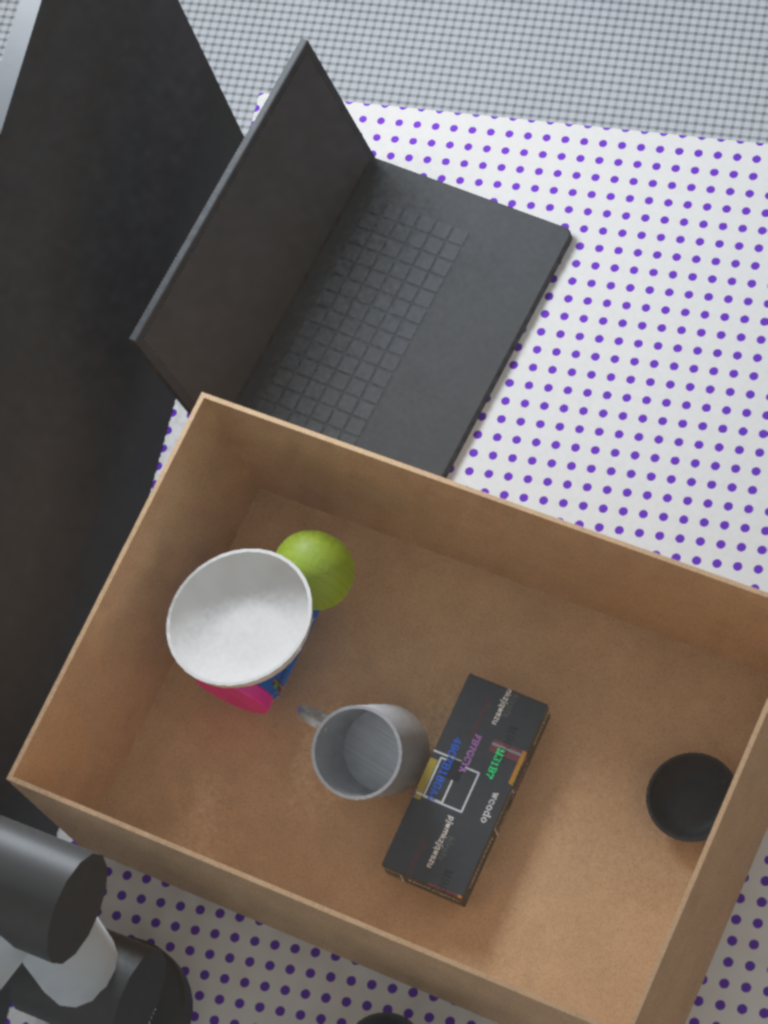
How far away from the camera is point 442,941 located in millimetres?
2555

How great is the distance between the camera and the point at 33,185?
2539 mm

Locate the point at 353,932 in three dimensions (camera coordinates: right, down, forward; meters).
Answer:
(-0.026, 0.362, 2.397)

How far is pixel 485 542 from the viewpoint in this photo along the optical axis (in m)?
2.602

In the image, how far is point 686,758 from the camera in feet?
8.384

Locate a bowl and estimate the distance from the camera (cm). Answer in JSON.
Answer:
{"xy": [688, 795], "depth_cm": 255.8}

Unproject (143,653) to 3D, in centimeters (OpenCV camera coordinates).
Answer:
(-22.8, 13.4, 264.0)

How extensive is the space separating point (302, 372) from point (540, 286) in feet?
0.831

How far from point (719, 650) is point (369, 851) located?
376mm

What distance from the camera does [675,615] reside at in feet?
8.372

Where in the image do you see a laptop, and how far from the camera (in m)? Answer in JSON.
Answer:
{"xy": [346, 286], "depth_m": 2.825}

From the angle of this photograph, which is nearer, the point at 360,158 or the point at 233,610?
the point at 233,610

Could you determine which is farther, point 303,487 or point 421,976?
point 303,487

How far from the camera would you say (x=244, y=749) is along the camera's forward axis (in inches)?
104.95

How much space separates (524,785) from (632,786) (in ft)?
0.331

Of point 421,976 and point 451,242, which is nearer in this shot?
point 421,976

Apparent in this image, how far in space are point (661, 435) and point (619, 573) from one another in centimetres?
24.4

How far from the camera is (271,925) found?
2584mm

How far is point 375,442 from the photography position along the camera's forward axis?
2.753 meters
